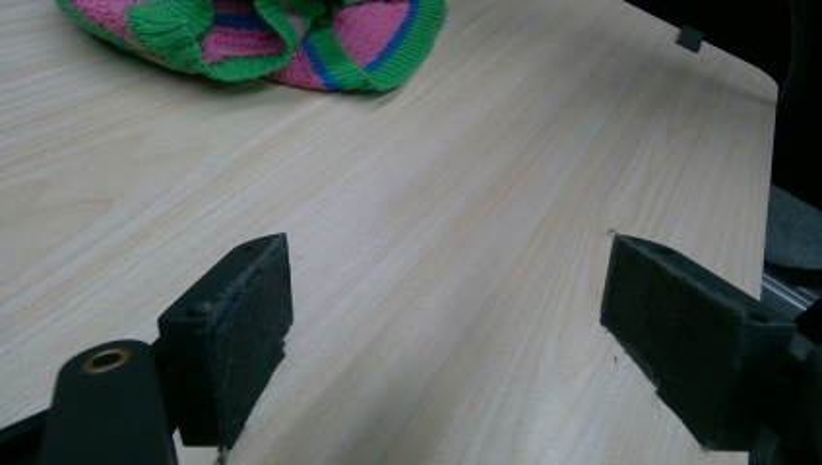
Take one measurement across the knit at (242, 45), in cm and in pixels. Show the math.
Actual size ≈ 16.7 cm
Endpoints: (117, 45), (431, 45)
Apparent size = 431 - 117 = 314 px
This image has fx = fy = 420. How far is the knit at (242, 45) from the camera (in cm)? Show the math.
Depth = focal length * actual size / apparent size = 420 * 16.7 / 314 = 22.3 cm
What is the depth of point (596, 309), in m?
0.173
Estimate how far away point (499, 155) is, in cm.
21.9
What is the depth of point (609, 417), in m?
0.146
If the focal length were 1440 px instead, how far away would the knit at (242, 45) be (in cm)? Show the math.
Depth = focal length * actual size / apparent size = 1440 * 16.7 / 314 = 76.6 cm
